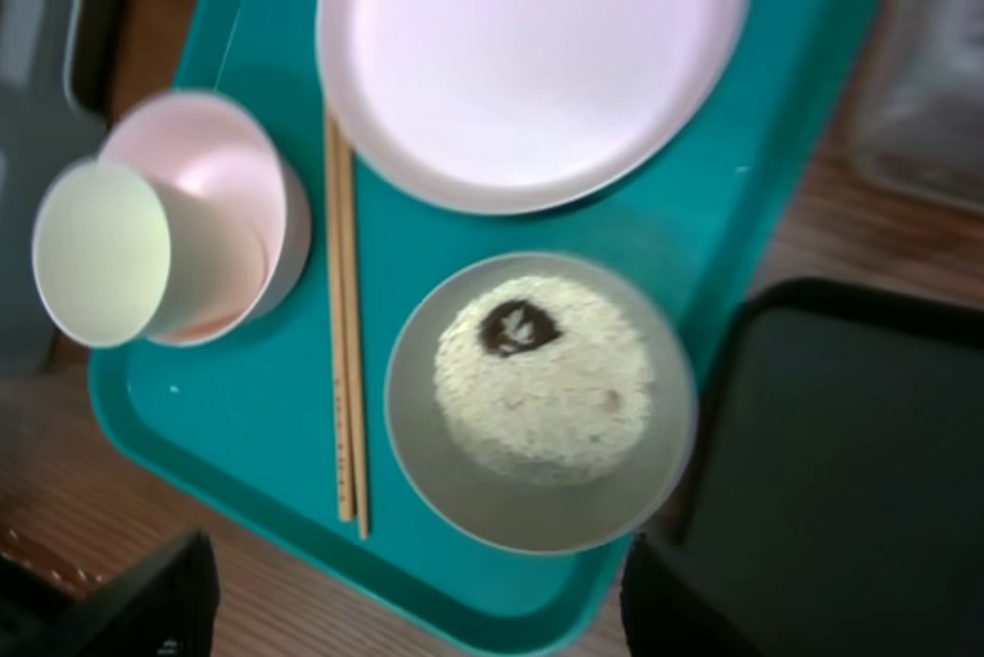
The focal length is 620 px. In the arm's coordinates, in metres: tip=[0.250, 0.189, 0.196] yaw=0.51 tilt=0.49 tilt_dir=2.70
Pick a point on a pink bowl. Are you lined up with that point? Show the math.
Pink bowl: at (192, 141)
Spot straight below the gripper: (544, 404)
Offset right in the picture ≈ -0.182 m
Offset up in the picture ≈ 0.131 m
Picture right, in the arm's axes = (cos(yaw), sin(yaw)) = (cos(0.51), sin(0.51)) = (0.873, 0.488)
Picture up, in the arm's axes = (-sin(yaw), cos(yaw)) = (-0.488, 0.873)
Move = offset right × picture right + offset up × picture up = -0.182 × (0.873, 0.488) + 0.131 × (-0.488, 0.873) = (-0.223, 0.026) m
New position = tip + move = (0.250, 0.189) + (-0.223, 0.026) = (0.027, 0.215) m
Distance to move = √((-0.223)² + 0.026²) = 0.225 m
Lined up (within 0.02 m)? 0.225 ≥ 0.02, so no
